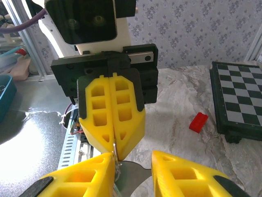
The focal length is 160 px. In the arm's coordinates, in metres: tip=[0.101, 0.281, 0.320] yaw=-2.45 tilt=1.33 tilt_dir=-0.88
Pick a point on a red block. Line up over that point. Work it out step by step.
Red block: pixel (198, 122)
Spot straight below the gripper: (134, 183)
Error right in the picture ≈ 0.191 m
Error up in the picture ≈ 0.269 m
Picture right, in the arm's axes = (cos(yaw), sin(yaw)) = (cos(-2.45), sin(-2.45)) = (-0.770, -0.638)
Picture up, in the arm's axes = (-sin(yaw), cos(yaw)) = (0.638, -0.770)
Move = error right · picture right + error up · picture up = 0.191 · (-0.770, -0.638) + 0.269 · (0.638, -0.770) = (0.025, -0.329) m
Target = tip + move = (0.101, 0.281) + (0.025, -0.329) = (0.126, -0.048) m
Distance to move = √(0.025² + (-0.329)²) = 0.330 m
Lined up before moving (within 0.02 m)? 0.330 ≥ 0.02, so no
